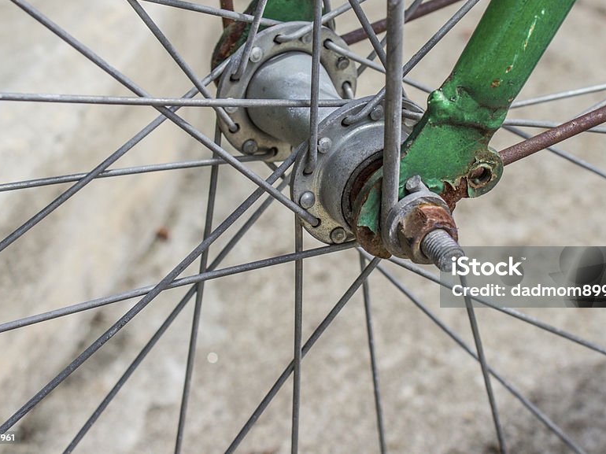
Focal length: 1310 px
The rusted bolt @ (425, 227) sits 38 centimeters from the camera.
